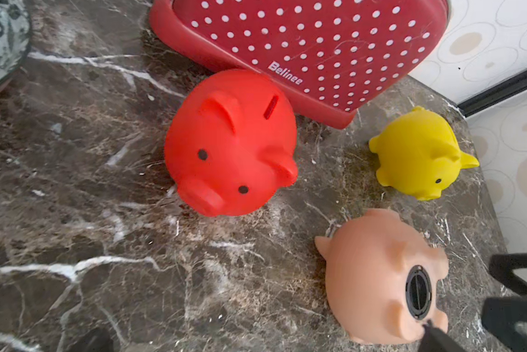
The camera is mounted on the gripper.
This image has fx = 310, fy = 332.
On a slide of this picture viewed from its reverse side, which way from the red piggy bank seen at [229, 142] is the peach piggy bank seen at [386, 269], right or left?
Answer: left
Would a line sliding down from the top of the photo reach the red piggy bank seen at [229, 142] before the peach piggy bank seen at [386, 269]?
Answer: yes
Suppose the image is mirrored top-to-bottom; is the yellow piggy bank seen at [422, 158] then positioned higher in it than the peach piggy bank seen at [386, 269]?
Answer: no
Going to the peach piggy bank seen at [386, 269] and then back again, does the gripper move rightward first, in the camera's view?
Answer: yes
Towing the peach piggy bank seen at [386, 269] and the yellow piggy bank seen at [422, 158] away from the lens together, is the peach piggy bank seen at [386, 269] the trailing one?
Answer: yes
To carry the red piggy bank seen at [229, 142] over to the yellow piggy bank seen at [422, 158], should the arm head toward the right side of the frame?
Answer: yes
